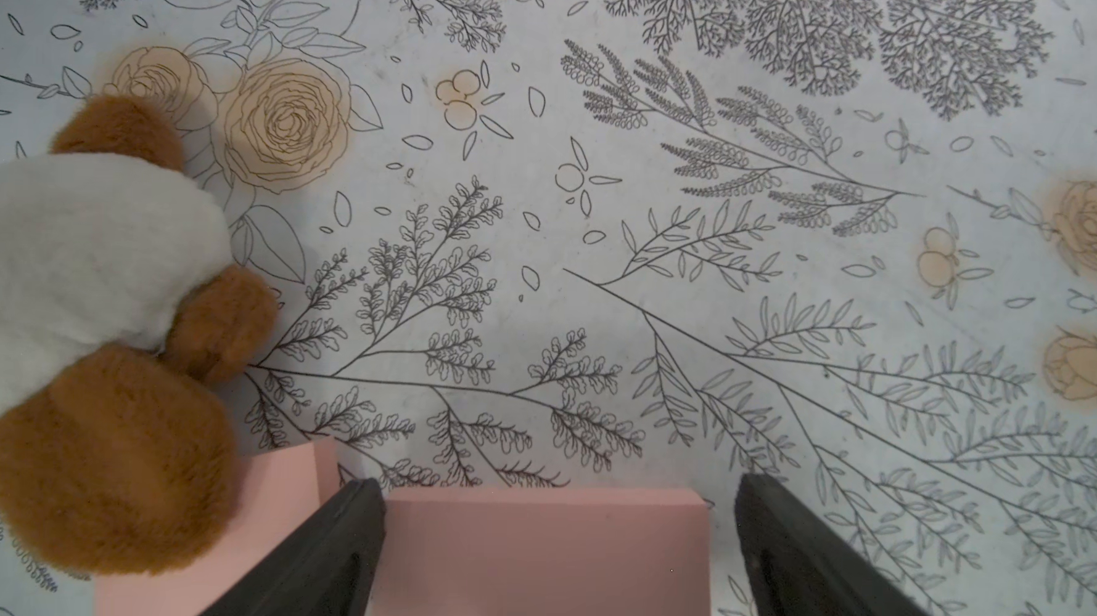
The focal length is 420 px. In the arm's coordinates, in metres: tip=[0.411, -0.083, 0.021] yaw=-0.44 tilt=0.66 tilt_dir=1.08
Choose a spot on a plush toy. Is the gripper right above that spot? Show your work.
Plush toy: at (100, 278)
Where the gripper would land: (553, 481)
Gap right in the picture ≈ -0.094 m
Gap up in the picture ≈ 0.044 m
Picture right, in the arm's axes = (cos(yaw), sin(yaw)) = (cos(-0.44), sin(-0.44)) = (0.905, -0.426)
Picture up, in the arm's axes = (-sin(yaw), cos(yaw)) = (0.426, 0.905)
Move = gap right · picture right + gap up · picture up = -0.094 · (0.905, -0.426) + 0.044 · (0.426, 0.905) = (-0.066, 0.080) m
Target = tip + move = (0.411, -0.083) + (-0.066, 0.080) = (0.345, -0.003) m
Length of the move = √((-0.066)² + 0.080²) = 0.104 m
Lined up (within 0.02 m)? 0.104 ≥ 0.02, so no
